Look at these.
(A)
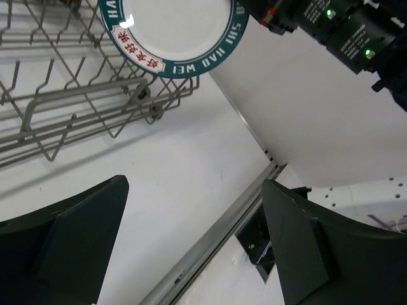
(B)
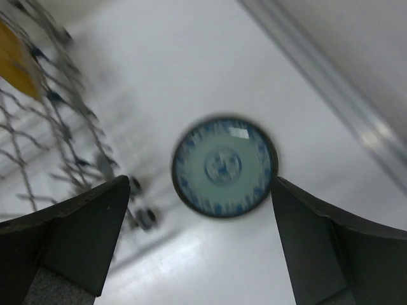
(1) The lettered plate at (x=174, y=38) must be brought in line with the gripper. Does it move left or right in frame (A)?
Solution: right
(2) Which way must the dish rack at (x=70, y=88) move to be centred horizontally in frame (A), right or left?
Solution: right
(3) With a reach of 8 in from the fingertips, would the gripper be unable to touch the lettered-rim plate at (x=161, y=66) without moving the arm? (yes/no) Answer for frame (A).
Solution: yes
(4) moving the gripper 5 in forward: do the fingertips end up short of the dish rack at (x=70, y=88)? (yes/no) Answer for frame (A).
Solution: yes
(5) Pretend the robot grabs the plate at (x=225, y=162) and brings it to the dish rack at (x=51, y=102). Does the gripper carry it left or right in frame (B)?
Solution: left
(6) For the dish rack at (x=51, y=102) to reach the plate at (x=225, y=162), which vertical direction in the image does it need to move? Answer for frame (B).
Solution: down
